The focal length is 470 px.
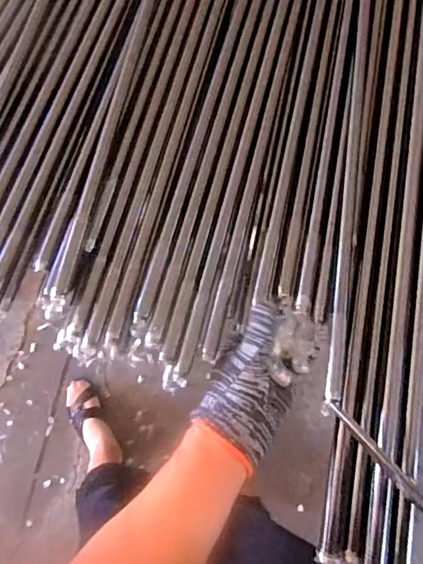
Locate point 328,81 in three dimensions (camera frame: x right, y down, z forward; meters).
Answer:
(0.116, -0.201, 0.463)

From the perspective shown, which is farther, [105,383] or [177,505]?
[105,383]

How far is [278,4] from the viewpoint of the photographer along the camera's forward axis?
1.534 ft

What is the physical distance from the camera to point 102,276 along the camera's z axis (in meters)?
0.414

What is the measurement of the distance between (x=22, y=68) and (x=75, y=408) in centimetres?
89.3

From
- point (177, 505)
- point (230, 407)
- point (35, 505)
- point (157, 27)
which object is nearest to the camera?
point (177, 505)

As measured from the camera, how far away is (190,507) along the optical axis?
369mm

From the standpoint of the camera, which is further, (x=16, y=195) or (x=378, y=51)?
(x=378, y=51)

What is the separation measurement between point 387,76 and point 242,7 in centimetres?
16.5

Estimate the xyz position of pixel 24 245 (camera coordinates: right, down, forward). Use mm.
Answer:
(-171, -34, 420)

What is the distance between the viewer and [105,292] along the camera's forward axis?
0.413 meters

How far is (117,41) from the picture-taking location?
0.443m

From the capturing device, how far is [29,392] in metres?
1.191

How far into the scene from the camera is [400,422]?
428 mm

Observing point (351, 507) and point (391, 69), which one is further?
point (391, 69)

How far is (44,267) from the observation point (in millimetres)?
409

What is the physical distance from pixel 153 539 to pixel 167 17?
45.5 centimetres

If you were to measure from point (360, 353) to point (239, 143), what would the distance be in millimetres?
222

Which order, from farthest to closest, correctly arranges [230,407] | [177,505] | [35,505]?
[35,505], [230,407], [177,505]

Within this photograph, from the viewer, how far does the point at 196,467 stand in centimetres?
38.3

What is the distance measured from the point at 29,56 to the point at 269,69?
0.783 ft

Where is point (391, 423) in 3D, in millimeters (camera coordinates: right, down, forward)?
(149, 116, 425)

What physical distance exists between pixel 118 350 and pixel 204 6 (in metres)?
0.352
